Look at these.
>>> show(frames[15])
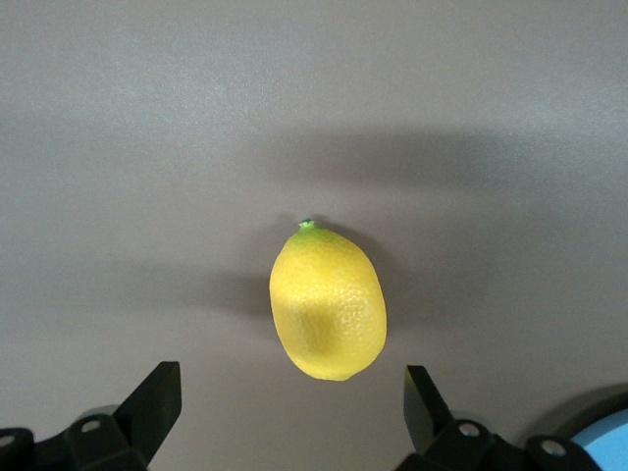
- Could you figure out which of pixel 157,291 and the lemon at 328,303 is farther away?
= pixel 157,291
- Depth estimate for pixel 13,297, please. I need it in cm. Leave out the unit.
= 25.3
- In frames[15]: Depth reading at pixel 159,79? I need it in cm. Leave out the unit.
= 21.5
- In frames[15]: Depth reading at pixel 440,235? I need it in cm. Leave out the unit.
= 24.0
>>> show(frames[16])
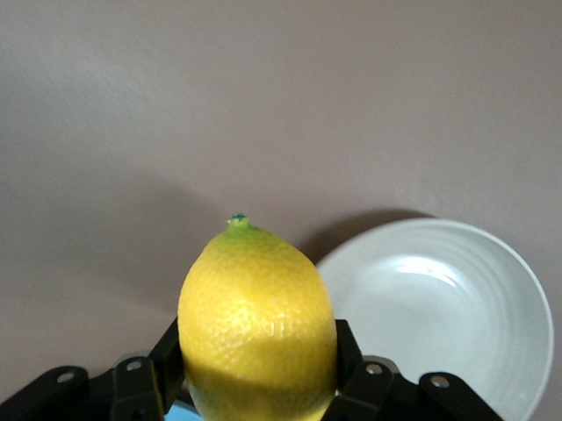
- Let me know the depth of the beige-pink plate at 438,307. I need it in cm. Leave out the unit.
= 24.4
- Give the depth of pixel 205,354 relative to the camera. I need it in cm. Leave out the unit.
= 11.7
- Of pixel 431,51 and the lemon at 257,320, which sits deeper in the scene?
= pixel 431,51
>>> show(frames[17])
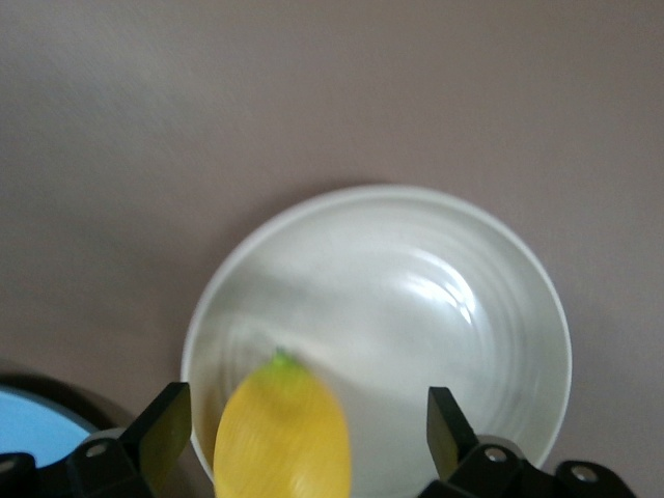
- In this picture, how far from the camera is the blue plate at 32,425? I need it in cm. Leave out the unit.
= 20.6
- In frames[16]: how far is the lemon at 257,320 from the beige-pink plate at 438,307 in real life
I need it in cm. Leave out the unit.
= 17.9
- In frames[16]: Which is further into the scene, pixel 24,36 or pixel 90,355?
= pixel 90,355
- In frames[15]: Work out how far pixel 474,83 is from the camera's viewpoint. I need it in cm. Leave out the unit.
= 21.5
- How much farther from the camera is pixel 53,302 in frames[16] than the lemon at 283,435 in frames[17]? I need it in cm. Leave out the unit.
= 5.6
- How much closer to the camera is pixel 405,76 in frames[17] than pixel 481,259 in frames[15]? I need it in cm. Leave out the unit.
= 4.0
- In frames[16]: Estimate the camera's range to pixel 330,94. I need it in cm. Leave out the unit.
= 22.2
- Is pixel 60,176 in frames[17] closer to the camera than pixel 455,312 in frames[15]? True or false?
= True
